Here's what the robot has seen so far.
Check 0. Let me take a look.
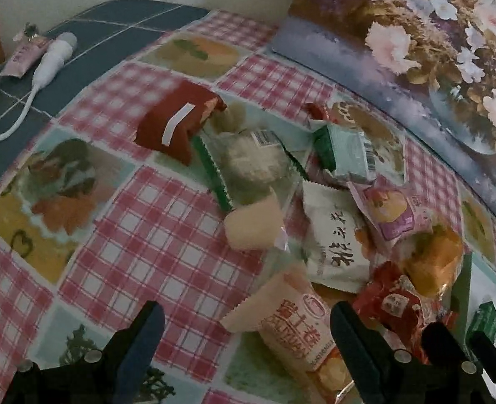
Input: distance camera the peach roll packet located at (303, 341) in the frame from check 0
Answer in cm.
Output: 12.3 centimeters
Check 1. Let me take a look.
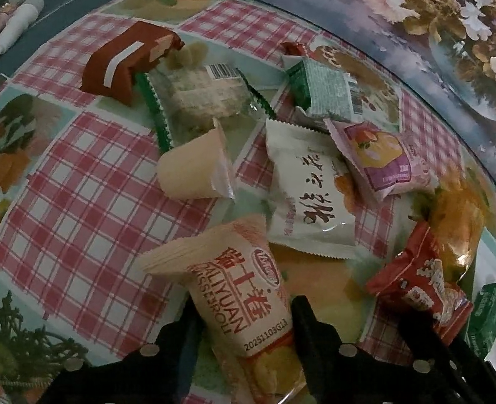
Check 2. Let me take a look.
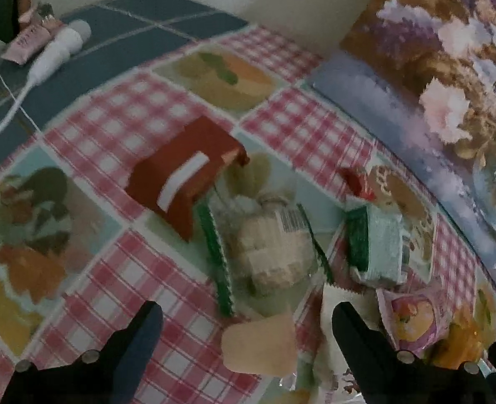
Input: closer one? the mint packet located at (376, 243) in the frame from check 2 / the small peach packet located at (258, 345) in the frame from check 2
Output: the small peach packet
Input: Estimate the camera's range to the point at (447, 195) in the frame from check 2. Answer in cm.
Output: 27.1 centimeters
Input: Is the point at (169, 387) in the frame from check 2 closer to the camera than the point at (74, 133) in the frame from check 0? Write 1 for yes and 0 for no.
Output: 1
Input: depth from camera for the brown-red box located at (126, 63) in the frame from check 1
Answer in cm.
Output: 14.4 centimeters
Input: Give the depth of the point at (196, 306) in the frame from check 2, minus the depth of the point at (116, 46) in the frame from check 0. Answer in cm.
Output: -14.5 centimeters
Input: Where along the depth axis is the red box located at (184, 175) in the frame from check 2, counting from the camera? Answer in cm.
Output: 15.0 centimeters
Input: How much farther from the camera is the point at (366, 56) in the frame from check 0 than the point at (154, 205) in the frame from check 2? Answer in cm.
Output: 13.9 centimeters
